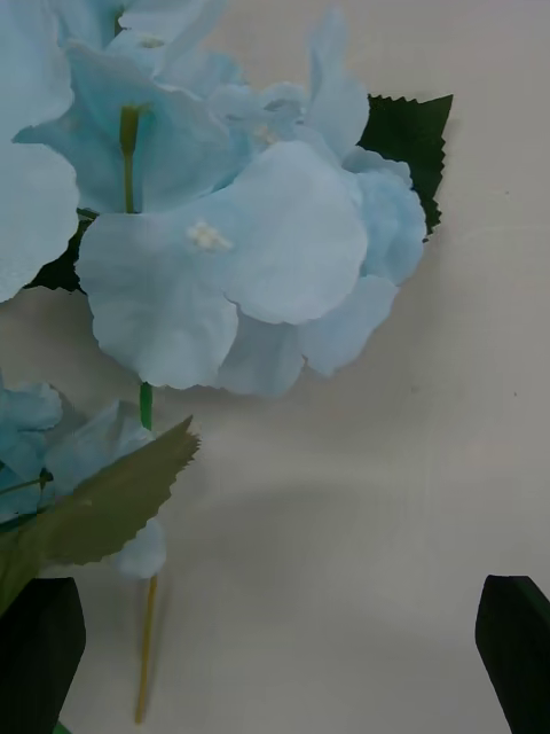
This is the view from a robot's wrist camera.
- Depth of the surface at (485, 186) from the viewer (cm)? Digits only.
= 16.7
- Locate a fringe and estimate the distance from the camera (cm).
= Not visible.
